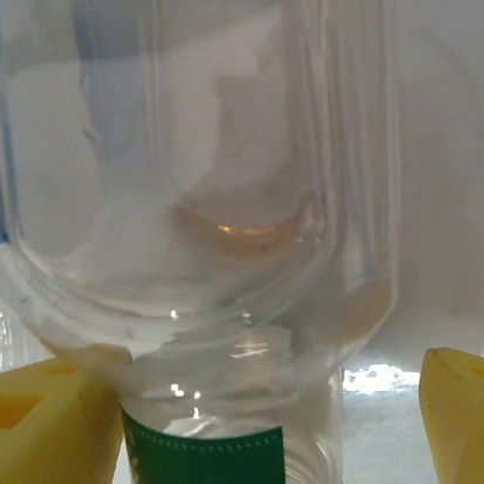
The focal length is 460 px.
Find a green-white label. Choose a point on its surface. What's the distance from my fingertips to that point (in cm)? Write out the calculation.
Where the fingertips would meet: at (276, 368), depth: about 9.4 cm
Green-white label: at (162, 460), depth: about 7.0 cm
Forward = object depth - fingertip depth = 7.0 - 9.4 = -2.4 cm
Right of the fingertips: about -1.8 cm
Down from the fingertips: about 0.6 cm
Distance = sqrt(forward^2 + right^2 + down^2) = sqrt((-2.4)^2 + (-1.8)^2 + 0.6^2) = 3.1 cm
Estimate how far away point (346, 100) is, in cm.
10.0
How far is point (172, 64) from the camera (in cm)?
10.5
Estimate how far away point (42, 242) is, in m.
0.114
